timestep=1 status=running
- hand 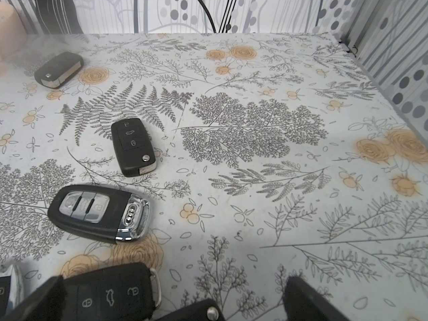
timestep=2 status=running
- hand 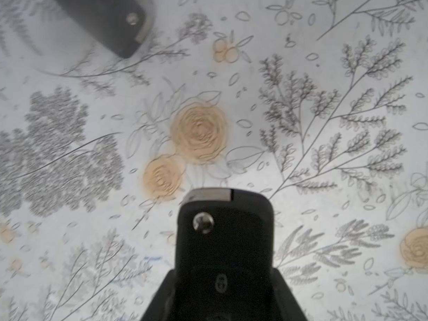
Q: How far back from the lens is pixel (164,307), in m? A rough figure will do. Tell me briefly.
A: Seen from the camera, pixel (164,307) lies at a depth of 0.07 m.
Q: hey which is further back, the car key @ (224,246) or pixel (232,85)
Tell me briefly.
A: As for the car key @ (224,246) and pixel (232,85), the farther away is pixel (232,85).
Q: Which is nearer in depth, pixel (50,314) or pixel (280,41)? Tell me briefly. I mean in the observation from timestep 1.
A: In the depth comparison of pixel (50,314) and pixel (280,41), the closer one is pixel (50,314).
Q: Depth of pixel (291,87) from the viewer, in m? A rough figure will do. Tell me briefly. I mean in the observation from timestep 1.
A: Seen from the camera, pixel (291,87) lies at a depth of 0.31 m.
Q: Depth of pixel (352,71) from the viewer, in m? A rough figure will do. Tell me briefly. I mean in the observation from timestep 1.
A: The range from the camera to pixel (352,71) is 0.34 m.
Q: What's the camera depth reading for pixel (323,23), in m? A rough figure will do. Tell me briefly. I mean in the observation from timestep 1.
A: Along the camera's viewing axis, pixel (323,23) is 0.43 m out.
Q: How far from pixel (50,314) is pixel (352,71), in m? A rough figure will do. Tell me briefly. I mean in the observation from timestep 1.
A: The vector from pixel (352,71) to pixel (50,314) has a length of 0.39 m.
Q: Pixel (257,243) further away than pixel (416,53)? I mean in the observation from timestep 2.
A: no
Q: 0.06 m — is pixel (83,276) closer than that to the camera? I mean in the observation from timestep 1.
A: no
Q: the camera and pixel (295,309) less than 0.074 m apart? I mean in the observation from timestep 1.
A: no
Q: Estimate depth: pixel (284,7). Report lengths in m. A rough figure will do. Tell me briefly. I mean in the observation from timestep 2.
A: In camera coordinates, pixel (284,7) has a depth of 0.14 m.
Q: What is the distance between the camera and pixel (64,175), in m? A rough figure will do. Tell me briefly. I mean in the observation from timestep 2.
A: Pixel (64,175) appears at a camera distance of 0.18 m.
